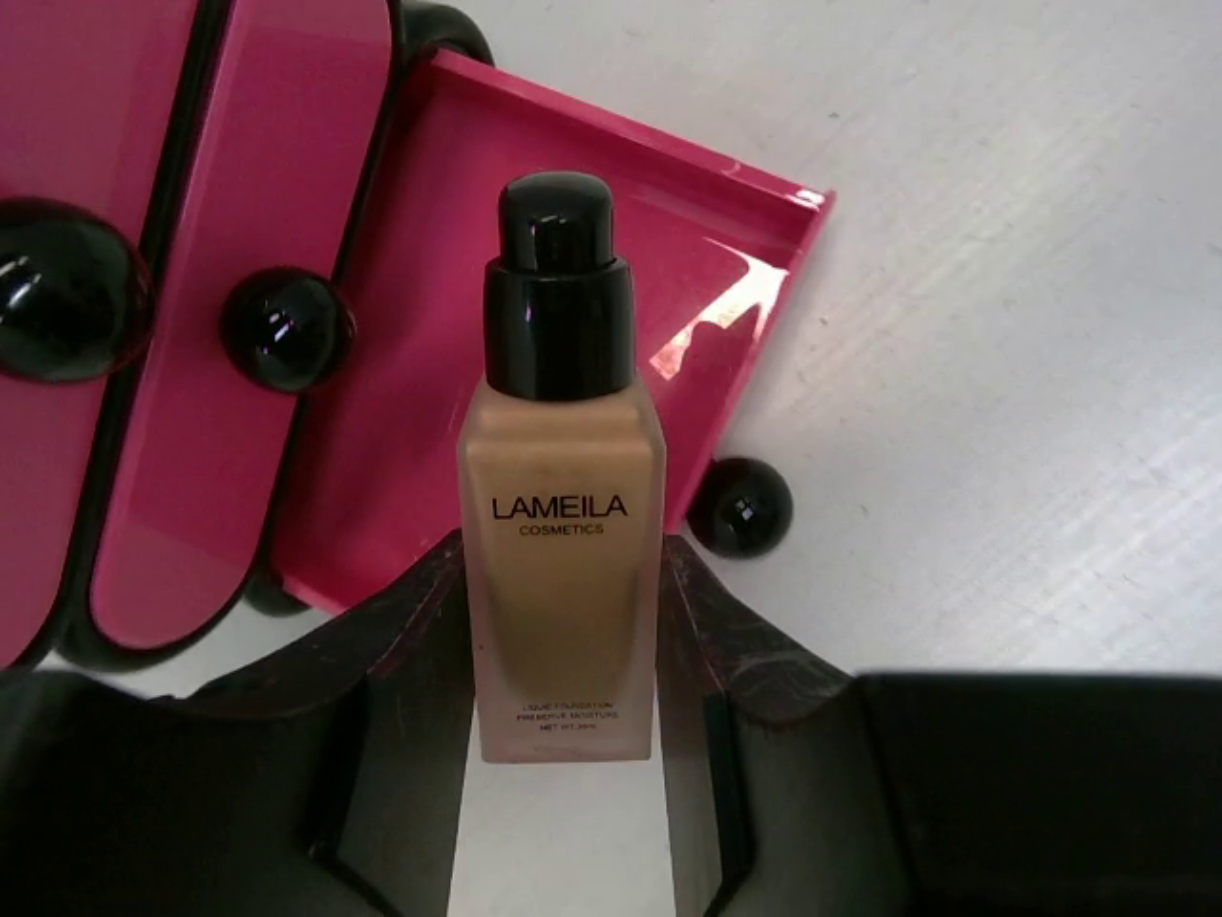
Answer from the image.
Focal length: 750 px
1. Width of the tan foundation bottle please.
Approx. 0.030 m
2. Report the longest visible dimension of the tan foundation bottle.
Approx. 0.099 m
